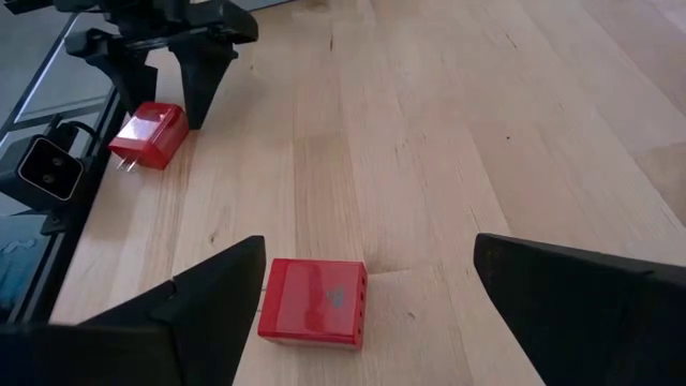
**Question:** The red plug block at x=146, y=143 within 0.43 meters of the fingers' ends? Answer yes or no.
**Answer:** yes

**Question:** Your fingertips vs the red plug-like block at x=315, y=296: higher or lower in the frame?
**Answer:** higher

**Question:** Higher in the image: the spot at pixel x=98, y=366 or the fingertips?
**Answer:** the fingertips

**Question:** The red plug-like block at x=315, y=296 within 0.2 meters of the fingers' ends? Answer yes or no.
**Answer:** yes

